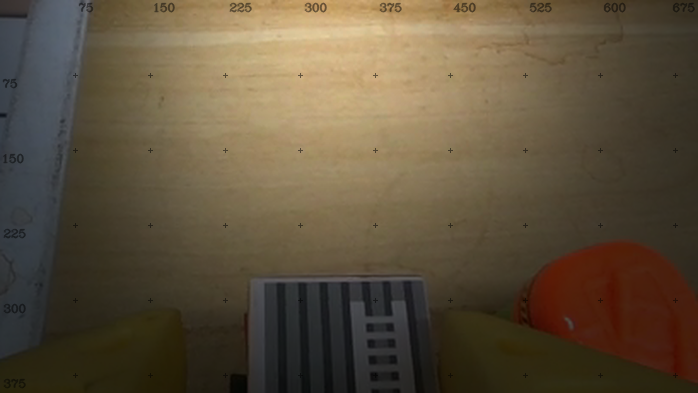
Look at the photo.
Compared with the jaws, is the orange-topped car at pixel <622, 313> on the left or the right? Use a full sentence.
The side of the gripper that the orange-topped car at pixel <622, 313> is on is the right.
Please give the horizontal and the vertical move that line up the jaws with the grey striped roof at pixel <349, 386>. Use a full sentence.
Lining up the fingers on the grey striped roof at pixel <349, 386> means moving them 0.5 cm to the right and 0.6 cm down.
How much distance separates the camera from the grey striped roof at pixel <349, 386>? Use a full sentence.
The camera sees the grey striped roof at pixel <349, 386> at a depth of 9.4 cm.
